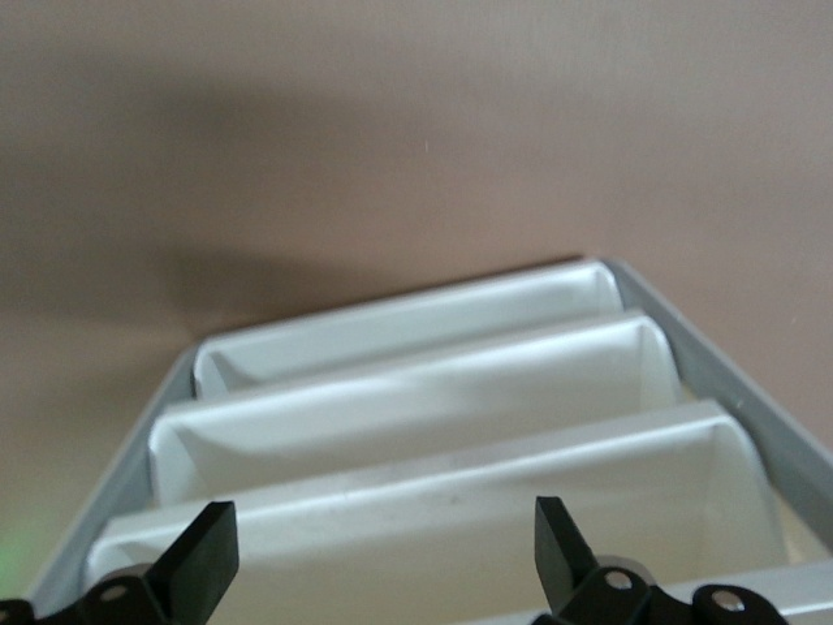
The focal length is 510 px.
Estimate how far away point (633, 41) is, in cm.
25.8
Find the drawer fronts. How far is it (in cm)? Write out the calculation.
Location: (417, 389)
Opposite edges: (151, 457), (670, 354)
Apparent size = sqrt((670 - 151)**2 + (457 - 354)**2) = 529 px
Actual size ~ 25.3 cm
Distance from the camera = focal length * actual size / apparent size = 510 * 25.3 / 529 = 24.4 cm
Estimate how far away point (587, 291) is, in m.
0.301
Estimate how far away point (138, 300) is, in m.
0.311
